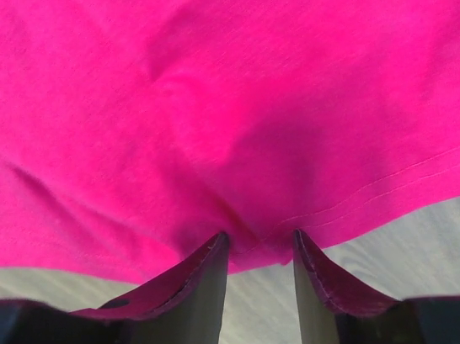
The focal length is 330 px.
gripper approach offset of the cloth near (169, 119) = 2.0 centimetres
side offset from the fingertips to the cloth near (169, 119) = 3.3 centimetres to the left
